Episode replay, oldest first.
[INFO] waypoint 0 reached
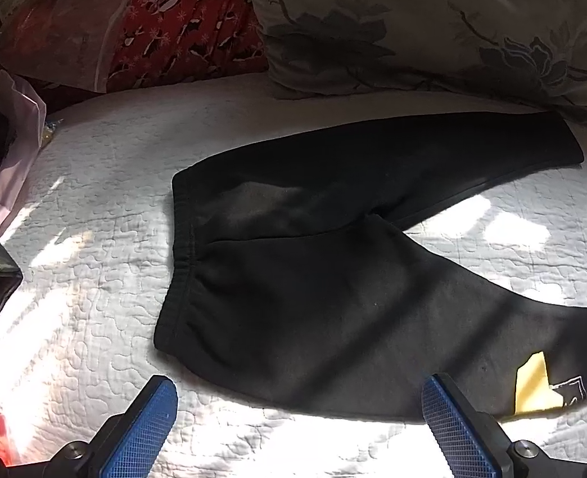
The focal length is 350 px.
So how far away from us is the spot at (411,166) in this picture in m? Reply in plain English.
The distance from the camera to the spot at (411,166) is 0.425 m.
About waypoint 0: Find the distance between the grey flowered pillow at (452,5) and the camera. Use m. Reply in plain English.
Relative to the camera, the grey flowered pillow at (452,5) sits at a depth of 0.369 m.
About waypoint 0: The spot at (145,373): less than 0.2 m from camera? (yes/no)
No
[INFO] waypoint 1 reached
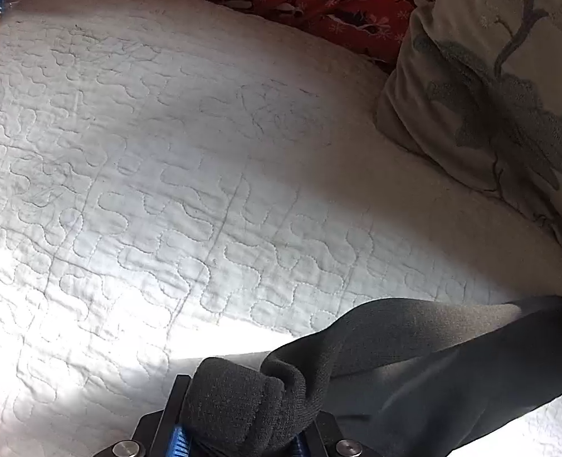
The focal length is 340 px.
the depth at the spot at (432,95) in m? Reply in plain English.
Measured from the camera, the spot at (432,95) is 0.263 m away.
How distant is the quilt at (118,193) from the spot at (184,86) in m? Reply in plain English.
The quilt at (118,193) lies at a distance from the spot at (184,86) of about 0.127 m.
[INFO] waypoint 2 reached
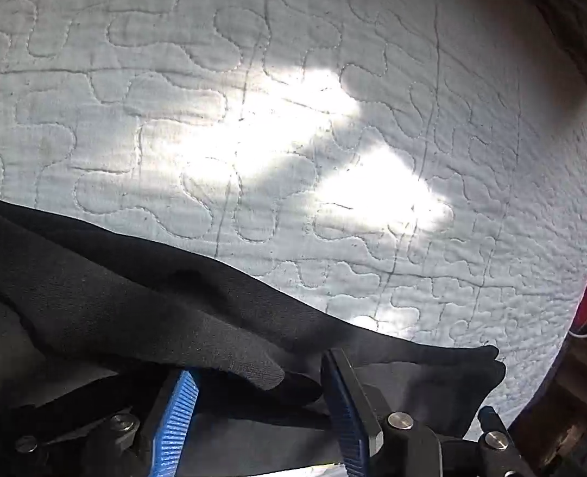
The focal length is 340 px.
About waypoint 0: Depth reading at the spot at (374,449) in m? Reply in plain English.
The spot at (374,449) appears at a camera distance of 0.311 m.
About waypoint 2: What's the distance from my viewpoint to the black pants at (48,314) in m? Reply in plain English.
Along the camera's viewing axis, the black pants at (48,314) are 0.100 m out.
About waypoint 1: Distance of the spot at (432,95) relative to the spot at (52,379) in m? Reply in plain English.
A string stretched from the spot at (52,379) to the spot at (432,95) would measure 0.409 m.
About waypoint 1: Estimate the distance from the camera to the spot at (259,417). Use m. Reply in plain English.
The distance between the lens and the spot at (259,417) is 0.089 m.
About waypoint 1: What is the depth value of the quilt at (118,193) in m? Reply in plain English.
Seen from the camera, the quilt at (118,193) lies at a depth of 0.285 m.
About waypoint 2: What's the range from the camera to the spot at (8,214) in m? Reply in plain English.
In camera coordinates, the spot at (8,214) has a depth of 0.093 m.
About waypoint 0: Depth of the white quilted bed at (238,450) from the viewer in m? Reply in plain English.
Seen from the camera, the white quilted bed at (238,450) lies at a depth of 0.320 m.
